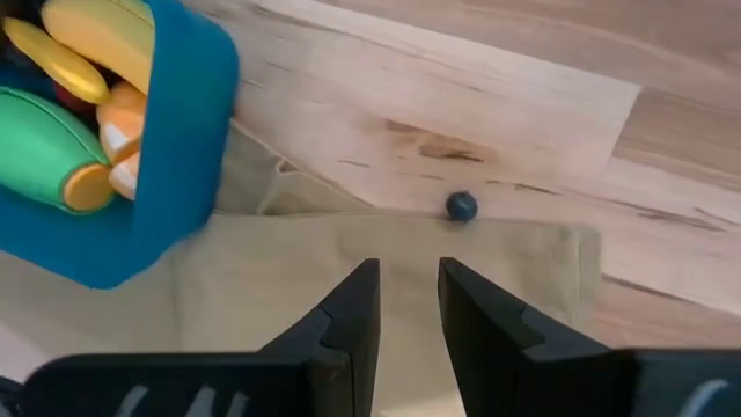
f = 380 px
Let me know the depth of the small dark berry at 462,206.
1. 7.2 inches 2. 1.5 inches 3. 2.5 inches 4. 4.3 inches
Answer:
1
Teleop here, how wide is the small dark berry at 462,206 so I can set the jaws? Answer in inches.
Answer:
0.6 inches
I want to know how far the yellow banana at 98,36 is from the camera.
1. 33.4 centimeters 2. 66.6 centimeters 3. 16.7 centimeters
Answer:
3
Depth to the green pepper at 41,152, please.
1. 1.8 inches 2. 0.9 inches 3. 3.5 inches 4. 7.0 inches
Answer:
4
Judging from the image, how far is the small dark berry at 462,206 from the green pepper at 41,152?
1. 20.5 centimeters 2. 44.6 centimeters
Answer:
1
